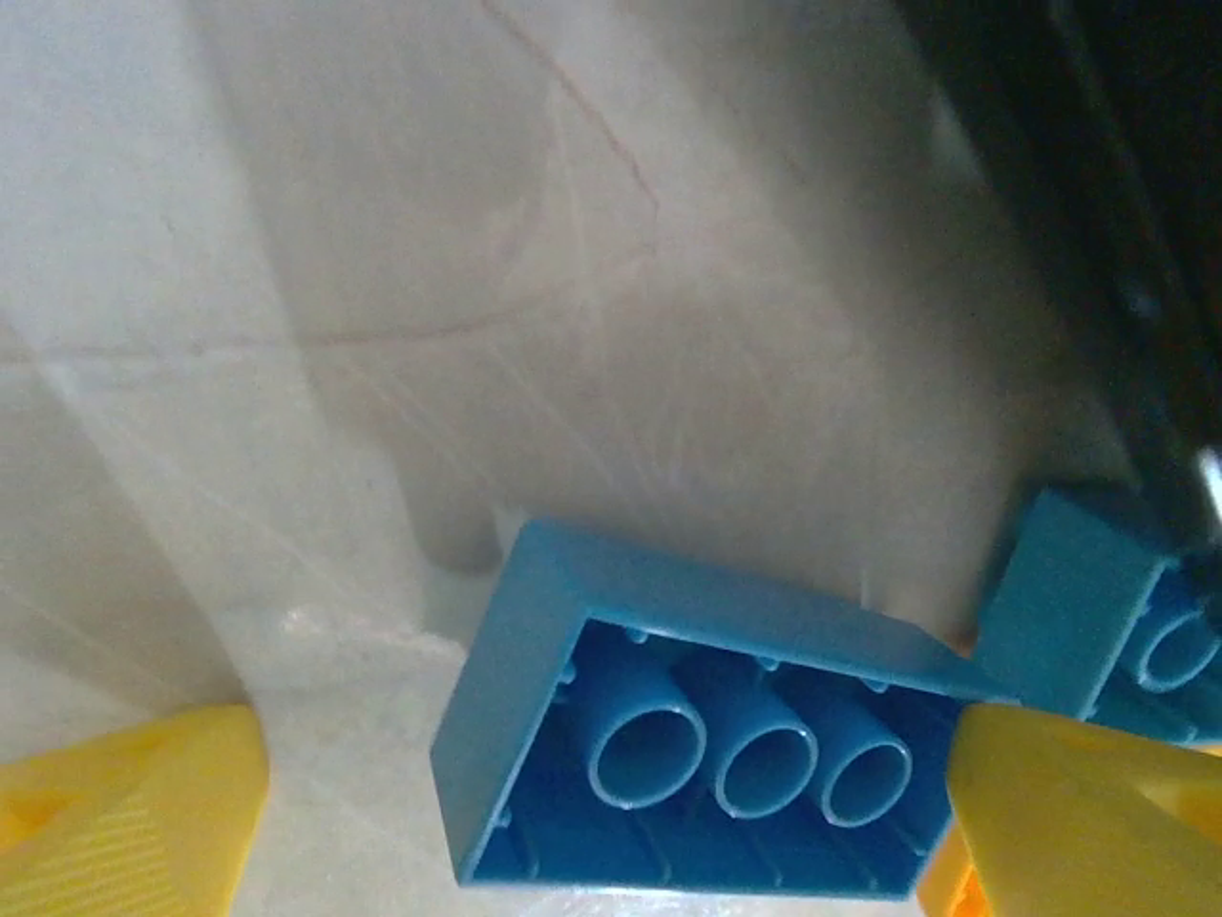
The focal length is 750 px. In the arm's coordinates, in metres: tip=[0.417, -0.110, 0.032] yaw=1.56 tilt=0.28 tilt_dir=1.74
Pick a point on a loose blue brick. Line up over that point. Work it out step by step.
Loose blue brick: at (707, 746)
Going straight down, the gripper lands at: (606, 744)
Offset right in the image ~ 0.010 m
Offset up in the image ~ 0.006 m
Image right, in the arm's axes = (cos(yaw), sin(yaw)) = (cos(1.56), sin(1.56)) = (0.011, 1.000)
Image up, in the arm's axes = (-sin(yaw), cos(yaw)) = (-1.000, 0.011)
Move = offset right * image right + offset up * image up = 0.010 * (0.011, 1.000) + 0.006 * (-1.000, 0.011) = (-0.006, 0.010) m
New position = tip + move = (0.417, -0.110) + (-0.006, 0.010) = (0.411, -0.100) m
Length of the move = sqrt((-0.006)**2 + 0.010**2) = 0.012 m
Lined up to begin with (within 0.02 m)? 0.012 < 0.02, so yes
